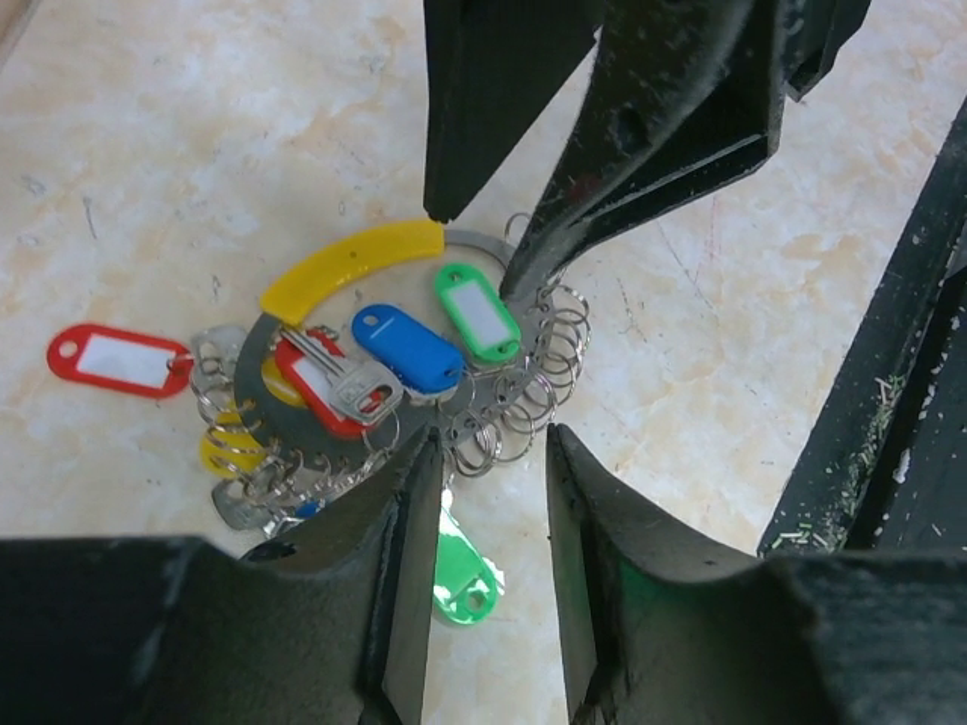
how wide the red tag located at (112, 358) is (inches)? Number only.
Answer: 0.8
